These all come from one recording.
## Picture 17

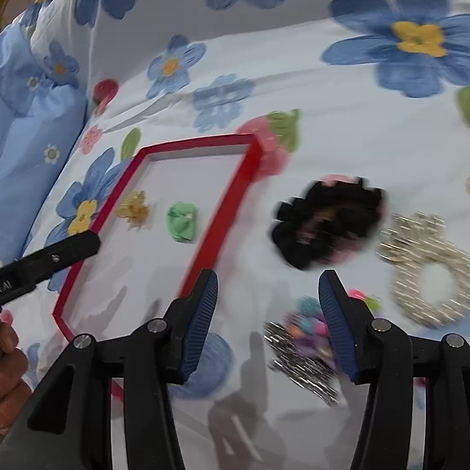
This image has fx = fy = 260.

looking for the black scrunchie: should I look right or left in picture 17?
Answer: Right
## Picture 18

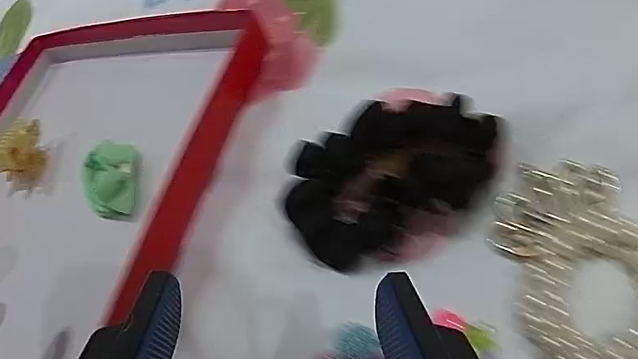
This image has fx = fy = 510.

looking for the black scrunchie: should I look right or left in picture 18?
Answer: Right
